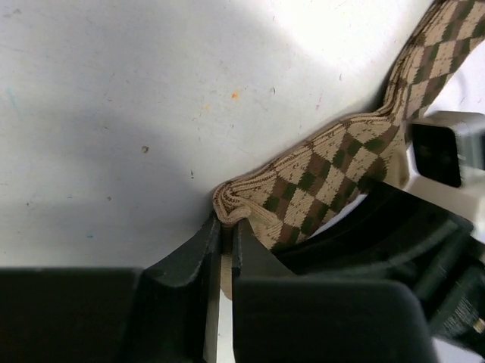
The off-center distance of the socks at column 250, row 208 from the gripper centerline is 1 cm to the right.
